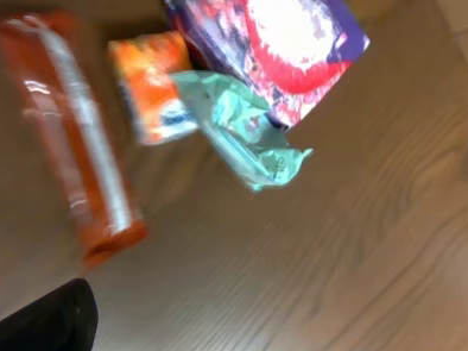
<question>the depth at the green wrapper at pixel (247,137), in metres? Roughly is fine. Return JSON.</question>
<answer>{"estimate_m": 0.28}</answer>
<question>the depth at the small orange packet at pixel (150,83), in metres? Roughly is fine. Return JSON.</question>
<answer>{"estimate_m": 0.28}</answer>
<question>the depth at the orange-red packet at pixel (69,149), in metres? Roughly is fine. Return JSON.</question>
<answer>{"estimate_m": 0.26}</answer>
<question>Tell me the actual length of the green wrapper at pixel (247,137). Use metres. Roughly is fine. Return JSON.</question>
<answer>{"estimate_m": 0.11}</answer>
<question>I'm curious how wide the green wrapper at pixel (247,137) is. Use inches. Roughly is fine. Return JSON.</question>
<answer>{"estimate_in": 2}</answer>
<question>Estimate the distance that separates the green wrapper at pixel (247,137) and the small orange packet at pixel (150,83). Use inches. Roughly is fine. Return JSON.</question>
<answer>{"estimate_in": 3}</answer>
